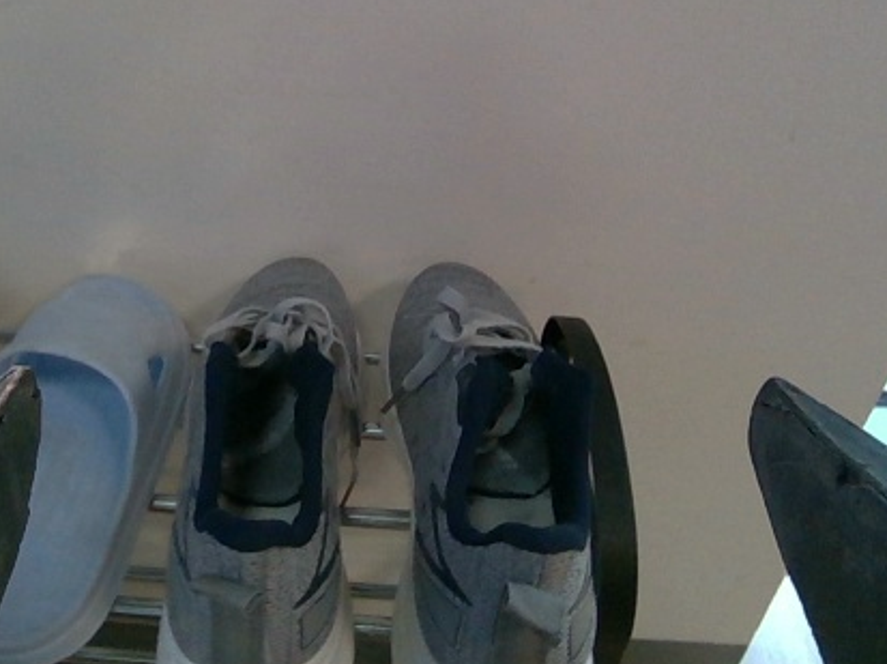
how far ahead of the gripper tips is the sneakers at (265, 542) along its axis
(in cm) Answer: Roughly 14.2 centimeters.
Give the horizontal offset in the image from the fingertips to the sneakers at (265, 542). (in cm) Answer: Left: 3.2 centimeters.
